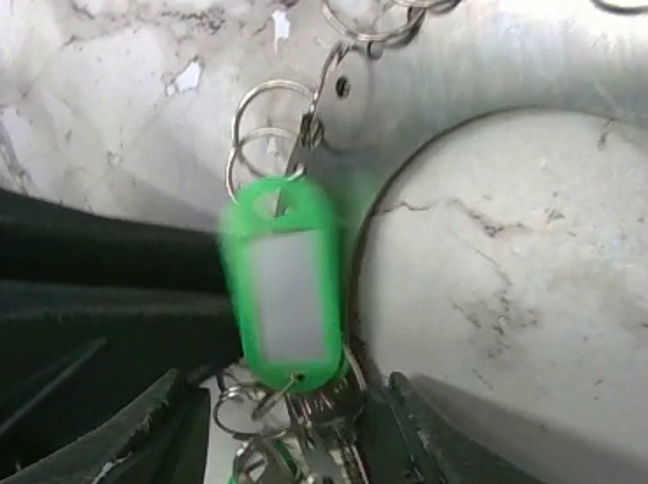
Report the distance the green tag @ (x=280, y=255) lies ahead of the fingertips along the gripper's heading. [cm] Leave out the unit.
1.8
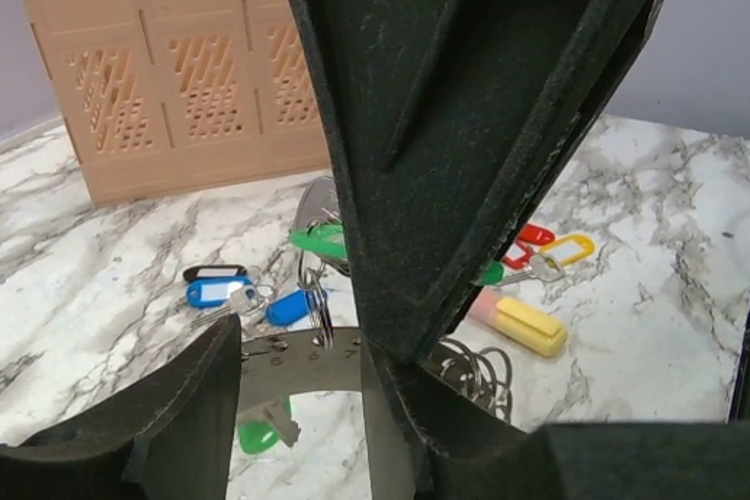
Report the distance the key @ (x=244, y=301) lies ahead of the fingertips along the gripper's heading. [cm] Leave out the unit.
15.5
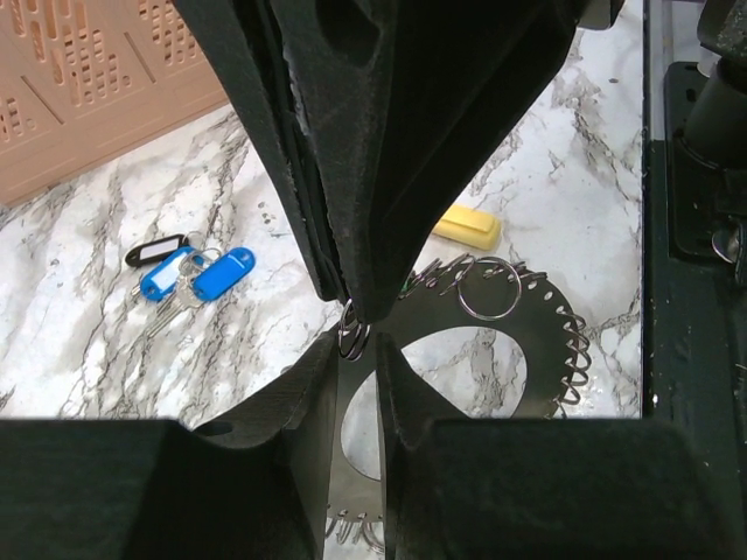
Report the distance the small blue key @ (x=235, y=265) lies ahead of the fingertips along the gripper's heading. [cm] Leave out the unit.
13.6
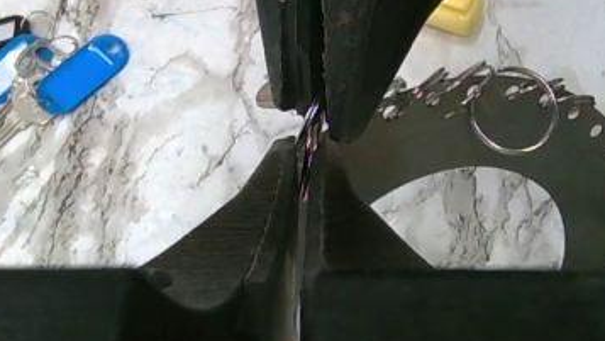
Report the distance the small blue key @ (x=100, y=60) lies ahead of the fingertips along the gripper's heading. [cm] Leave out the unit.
12.8
